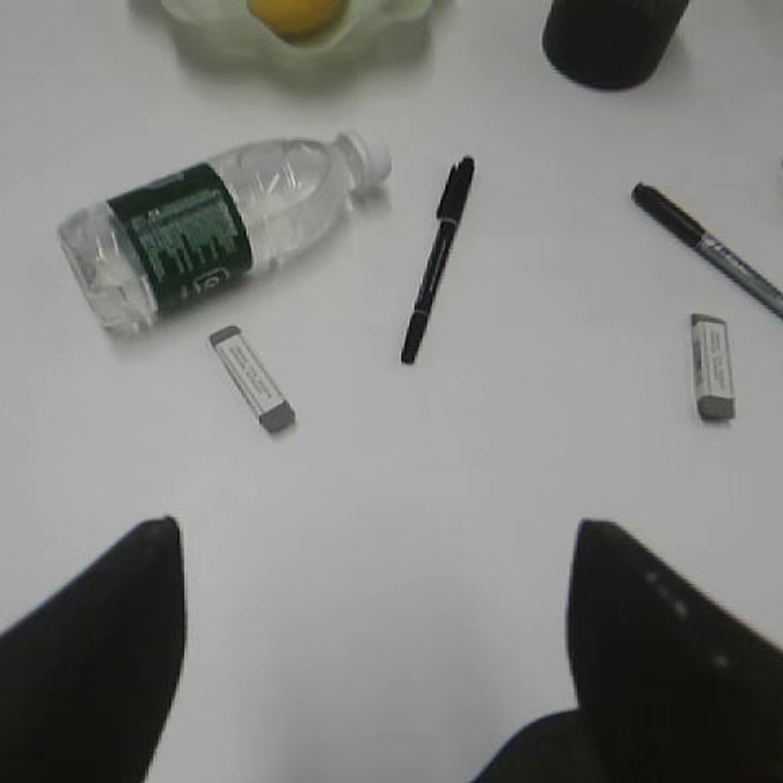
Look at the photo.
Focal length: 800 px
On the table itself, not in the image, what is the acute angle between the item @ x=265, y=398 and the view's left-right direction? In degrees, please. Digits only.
56
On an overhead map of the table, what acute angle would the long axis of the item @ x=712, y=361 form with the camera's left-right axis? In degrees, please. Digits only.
84
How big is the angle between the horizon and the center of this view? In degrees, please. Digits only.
64
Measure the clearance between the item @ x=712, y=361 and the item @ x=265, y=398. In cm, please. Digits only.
20.6
